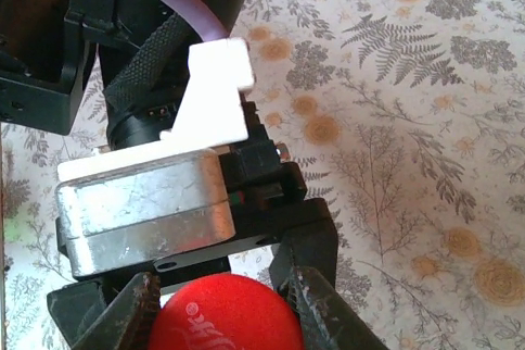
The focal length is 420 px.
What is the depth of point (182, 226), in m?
0.102
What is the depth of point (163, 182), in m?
0.103
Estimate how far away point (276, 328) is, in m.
0.075
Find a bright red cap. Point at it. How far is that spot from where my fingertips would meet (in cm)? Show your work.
Where the fingertips would meet: pixel (223, 291), depth ≈ 9.6 cm
Bright red cap: pixel (226, 347), depth ≈ 7.3 cm
Forward = object depth - fingertip depth = 7.3 - 9.6 = -2.3 cm
Right of the fingertips ≈ 0.0 cm
Down from the fingertips ≈ 0.2 cm
Distance = sqrt(forward^2 + right^2 + down^2) = sqrt((-2.3)^2 + 0.0^2 + 0.2^2) = 2.3 cm
